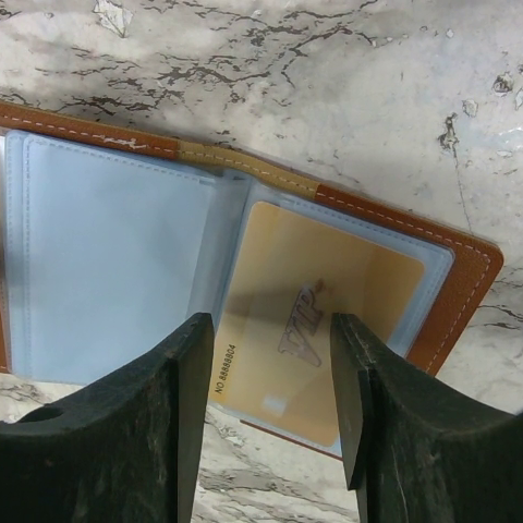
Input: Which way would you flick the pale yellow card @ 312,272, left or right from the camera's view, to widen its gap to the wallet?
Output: right
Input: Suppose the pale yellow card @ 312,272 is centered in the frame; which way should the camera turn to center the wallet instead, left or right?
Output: left
